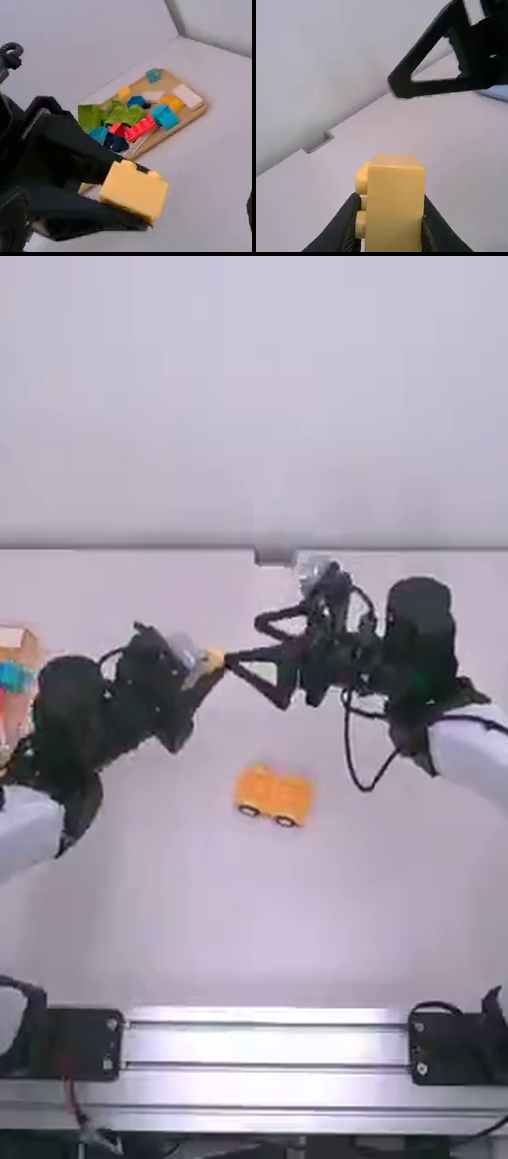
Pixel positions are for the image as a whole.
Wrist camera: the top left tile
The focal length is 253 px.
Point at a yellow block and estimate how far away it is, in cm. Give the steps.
Pixel: (134, 190)
Endpoints: (107, 176), (164, 203)
Size in pixels = √((164 - 107)² + (203 - 176)²) = 63 px
Actual size ≈ 3.3 cm
Depth = focal length × actual size / size in pixels = 253 × 3.3 / 63 = 13.3 cm
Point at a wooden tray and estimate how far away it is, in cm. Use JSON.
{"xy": [171, 83], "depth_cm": 63.5}
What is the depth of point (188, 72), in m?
0.643
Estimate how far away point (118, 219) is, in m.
0.132
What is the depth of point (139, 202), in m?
0.127
